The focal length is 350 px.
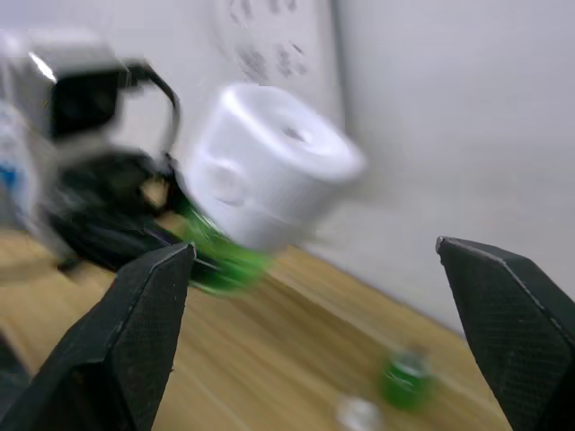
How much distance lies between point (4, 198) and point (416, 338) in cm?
34.9

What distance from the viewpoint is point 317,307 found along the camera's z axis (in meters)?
0.38

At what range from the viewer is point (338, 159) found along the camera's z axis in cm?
12.3

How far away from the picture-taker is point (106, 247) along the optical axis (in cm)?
15.8

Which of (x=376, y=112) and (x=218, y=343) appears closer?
(x=376, y=112)

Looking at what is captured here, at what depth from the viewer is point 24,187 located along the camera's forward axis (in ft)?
0.60

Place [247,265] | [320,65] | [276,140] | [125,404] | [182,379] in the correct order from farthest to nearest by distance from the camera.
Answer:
[182,379]
[320,65]
[247,265]
[276,140]
[125,404]

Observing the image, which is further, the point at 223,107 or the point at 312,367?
the point at 312,367

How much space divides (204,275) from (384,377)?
0.23 meters

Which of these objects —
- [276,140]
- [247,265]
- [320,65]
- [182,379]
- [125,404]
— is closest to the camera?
[125,404]

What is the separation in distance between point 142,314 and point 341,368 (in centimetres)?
29.1

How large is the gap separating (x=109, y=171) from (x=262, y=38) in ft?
0.49

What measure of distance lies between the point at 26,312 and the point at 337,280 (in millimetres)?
346

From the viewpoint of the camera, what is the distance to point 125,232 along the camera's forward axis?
0.518 feet

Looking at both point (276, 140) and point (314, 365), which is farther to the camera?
point (314, 365)

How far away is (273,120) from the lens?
125mm

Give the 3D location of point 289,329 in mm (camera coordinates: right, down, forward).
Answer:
(2, 114, 354)

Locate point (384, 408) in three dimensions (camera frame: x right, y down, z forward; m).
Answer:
(0.082, 0.161, 0.293)

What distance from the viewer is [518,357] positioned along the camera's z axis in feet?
0.22

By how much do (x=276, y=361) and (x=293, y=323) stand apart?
0.04 meters

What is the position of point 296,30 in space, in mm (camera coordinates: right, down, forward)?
(6, -128, 240)

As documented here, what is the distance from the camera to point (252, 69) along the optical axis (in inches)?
10.87

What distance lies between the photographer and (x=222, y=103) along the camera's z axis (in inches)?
4.61
